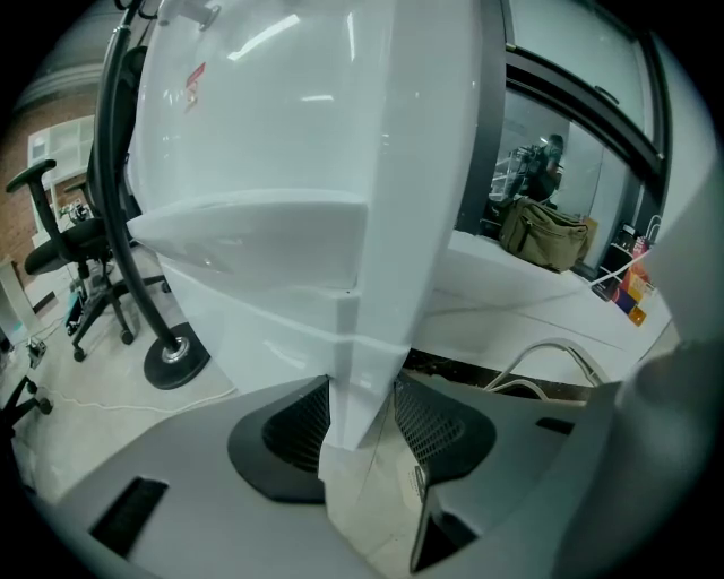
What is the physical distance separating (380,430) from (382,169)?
1.570 ft

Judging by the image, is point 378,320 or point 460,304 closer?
point 378,320

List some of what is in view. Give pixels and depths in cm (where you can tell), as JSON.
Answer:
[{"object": "office chair", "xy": [50, 243]}, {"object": "olive bag", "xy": [548, 233]}, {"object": "white ledge", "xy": [509, 295], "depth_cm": 30.2}]

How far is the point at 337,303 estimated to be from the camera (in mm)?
86

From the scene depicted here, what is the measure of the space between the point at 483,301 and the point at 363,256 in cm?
37.3

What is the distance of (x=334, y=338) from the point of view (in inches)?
3.88

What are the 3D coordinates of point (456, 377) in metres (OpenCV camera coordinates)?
(0.291, 0.264, 0.446)

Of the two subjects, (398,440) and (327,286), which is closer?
(327,286)

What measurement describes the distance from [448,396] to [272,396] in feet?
0.28

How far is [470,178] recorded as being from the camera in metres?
0.40

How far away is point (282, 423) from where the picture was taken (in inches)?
2.37

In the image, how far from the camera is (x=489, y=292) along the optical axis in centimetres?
31.5

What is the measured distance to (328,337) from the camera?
0.325 ft

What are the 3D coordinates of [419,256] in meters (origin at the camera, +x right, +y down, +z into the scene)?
(0.023, -0.014, 0.066)

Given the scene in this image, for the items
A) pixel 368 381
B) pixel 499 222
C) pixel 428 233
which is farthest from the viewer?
pixel 499 222

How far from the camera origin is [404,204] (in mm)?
58

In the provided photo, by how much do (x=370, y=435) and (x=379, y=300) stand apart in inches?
16.51

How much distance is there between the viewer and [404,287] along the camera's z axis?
0.07 meters
